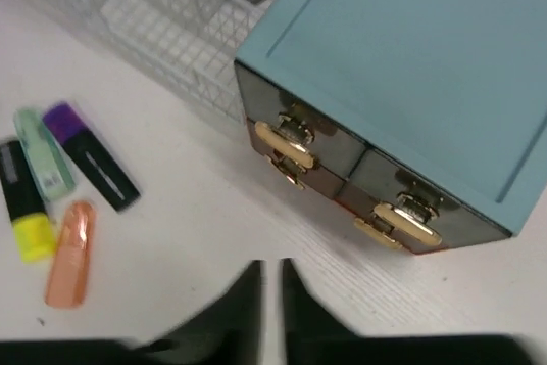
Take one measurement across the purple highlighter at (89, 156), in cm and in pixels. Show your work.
Physical size ~ 2.6 cm
Edge pixels: (78, 166), (103, 146)
Size in the image = sqrt((103 - 78)**2 + (166 - 146)**2) = 32 px
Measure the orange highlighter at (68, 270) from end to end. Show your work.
Physical size ~ 8.5 cm
Edge pixels: (63, 307), (80, 202)
Size in the image = sqrt((80 - 63)**2 + (307 - 202)**2) = 106 px
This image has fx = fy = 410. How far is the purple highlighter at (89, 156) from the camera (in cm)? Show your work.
Distance = focal length * physical size / size in the image = 410 * 2.6 / 32 = 33.3 cm
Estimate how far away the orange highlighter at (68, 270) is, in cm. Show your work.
Distance = focal length * physical size / size in the image = 410 * 8.5 / 106 = 32.9 cm
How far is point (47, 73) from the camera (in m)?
0.355
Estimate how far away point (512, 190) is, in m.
0.191
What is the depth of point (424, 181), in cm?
19.5
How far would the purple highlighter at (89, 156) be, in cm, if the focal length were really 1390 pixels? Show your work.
Distance = focal length * physical size / size in the image = 1390 * 2.6 / 32 = 112.9 cm
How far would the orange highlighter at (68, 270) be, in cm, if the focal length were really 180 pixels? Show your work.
Distance = focal length * physical size / size in the image = 180 * 8.5 / 106 = 14.4 cm
